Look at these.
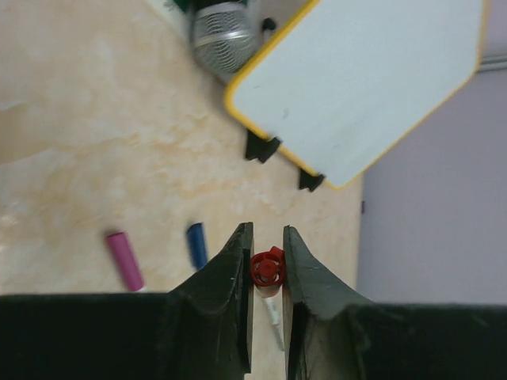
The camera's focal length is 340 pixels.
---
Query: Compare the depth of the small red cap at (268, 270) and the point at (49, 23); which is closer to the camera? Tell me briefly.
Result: The small red cap at (268, 270), I think.
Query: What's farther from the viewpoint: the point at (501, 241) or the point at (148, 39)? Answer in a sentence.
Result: The point at (501, 241) is further.
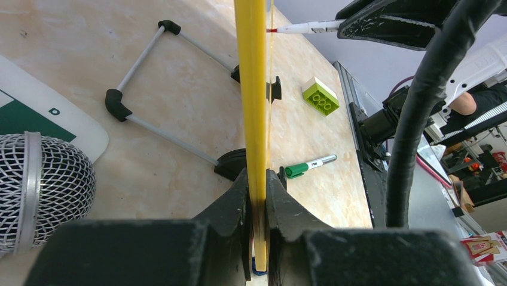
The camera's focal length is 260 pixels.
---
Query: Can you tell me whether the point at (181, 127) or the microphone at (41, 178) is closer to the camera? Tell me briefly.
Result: The microphone at (41, 178), by the look of it.
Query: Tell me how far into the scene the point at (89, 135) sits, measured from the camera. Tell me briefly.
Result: About 6.7 in.
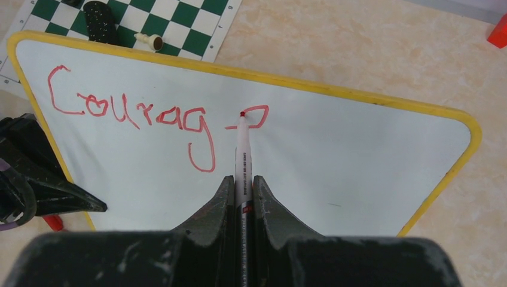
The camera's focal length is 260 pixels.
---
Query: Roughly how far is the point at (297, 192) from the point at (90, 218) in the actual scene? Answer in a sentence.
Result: The distance is about 10.6 in.
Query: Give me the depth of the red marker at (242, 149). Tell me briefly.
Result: 6.2 in or so.
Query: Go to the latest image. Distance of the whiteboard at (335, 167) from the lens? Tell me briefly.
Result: Approximately 8.0 in.
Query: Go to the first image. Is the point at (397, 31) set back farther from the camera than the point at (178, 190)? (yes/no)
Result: yes
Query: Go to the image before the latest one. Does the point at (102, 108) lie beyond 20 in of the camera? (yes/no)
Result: no
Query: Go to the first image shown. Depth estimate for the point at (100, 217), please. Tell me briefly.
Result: Looks like 8.3 in.
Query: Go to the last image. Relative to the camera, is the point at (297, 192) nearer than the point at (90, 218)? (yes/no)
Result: yes
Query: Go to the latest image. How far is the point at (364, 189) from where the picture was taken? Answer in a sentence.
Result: I'd estimate 8.3 in.
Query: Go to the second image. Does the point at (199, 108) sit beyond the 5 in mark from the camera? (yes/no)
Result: yes
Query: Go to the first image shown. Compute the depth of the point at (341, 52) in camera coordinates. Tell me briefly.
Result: Maybe 12.3 in.
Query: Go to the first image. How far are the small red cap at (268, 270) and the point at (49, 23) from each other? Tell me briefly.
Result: Around 6.8 in.
